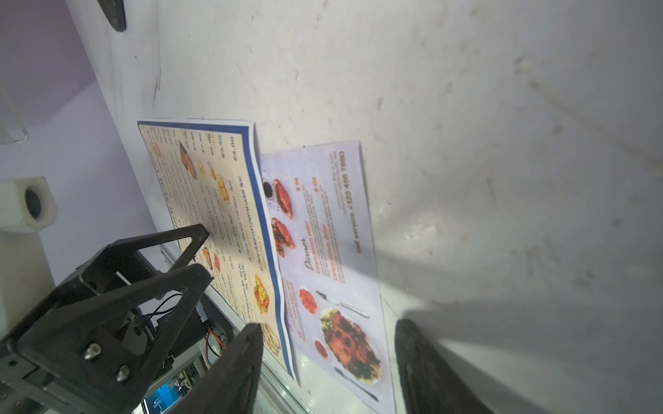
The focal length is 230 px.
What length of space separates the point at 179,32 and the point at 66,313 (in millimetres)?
163

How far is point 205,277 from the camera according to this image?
0.16 metres

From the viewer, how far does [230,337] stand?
33.0cm

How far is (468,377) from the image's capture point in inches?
3.27

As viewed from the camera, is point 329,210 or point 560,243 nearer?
point 560,243

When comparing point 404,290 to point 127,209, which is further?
point 127,209

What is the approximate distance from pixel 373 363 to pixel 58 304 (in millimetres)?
216

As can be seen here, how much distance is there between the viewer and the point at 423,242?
0.08 m

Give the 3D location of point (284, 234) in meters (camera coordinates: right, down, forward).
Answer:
(-0.026, 0.018, 0.139)

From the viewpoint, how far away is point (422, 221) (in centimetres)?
7.6

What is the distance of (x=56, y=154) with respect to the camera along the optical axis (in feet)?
1.46

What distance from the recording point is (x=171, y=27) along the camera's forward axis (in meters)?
0.15

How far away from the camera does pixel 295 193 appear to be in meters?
0.12

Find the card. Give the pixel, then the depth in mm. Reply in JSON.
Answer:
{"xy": [323, 233], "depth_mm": 113}

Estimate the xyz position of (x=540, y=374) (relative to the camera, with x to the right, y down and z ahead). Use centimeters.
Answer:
(6.1, 4.6, 6.6)

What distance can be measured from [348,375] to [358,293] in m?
0.07

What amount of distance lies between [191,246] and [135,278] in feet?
0.18
